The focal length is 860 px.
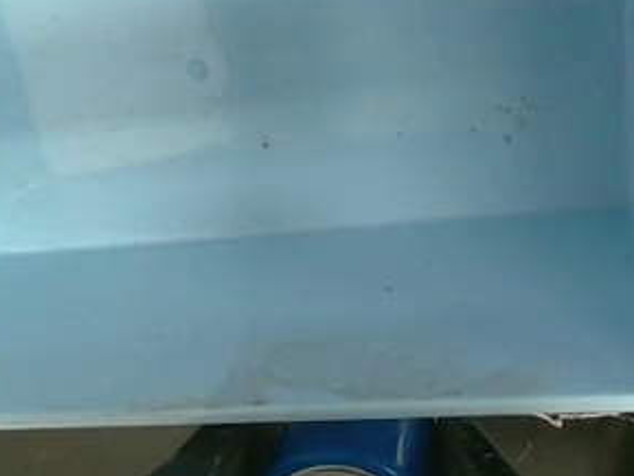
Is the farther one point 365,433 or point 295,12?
point 295,12

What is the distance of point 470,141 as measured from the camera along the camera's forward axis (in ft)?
0.527

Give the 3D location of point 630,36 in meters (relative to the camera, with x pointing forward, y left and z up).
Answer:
(0.146, -0.053, 0.034)

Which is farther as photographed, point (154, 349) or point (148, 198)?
point (148, 198)

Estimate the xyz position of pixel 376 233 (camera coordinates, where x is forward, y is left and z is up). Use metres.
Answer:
(0.167, -0.012, 0.001)

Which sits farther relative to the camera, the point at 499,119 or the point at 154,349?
the point at 499,119

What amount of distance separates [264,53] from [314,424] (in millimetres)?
77

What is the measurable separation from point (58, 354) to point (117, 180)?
5.3 cm

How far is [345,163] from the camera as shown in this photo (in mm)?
168

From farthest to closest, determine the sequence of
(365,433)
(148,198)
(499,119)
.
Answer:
(148,198) → (499,119) → (365,433)

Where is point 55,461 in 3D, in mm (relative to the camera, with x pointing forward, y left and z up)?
(212, 65, -56)

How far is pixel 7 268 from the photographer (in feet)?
0.610

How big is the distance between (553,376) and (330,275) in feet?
0.184

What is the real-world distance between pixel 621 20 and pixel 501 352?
6.9 cm

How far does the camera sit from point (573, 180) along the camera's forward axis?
158mm

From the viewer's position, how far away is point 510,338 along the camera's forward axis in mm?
115

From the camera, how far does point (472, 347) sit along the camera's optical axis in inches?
4.51

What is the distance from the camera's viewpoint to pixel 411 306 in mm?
132

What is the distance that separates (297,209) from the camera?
17.3 centimetres

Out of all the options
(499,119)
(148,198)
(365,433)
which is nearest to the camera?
(365,433)

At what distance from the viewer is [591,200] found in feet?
0.517

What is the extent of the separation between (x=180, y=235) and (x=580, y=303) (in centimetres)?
9.0
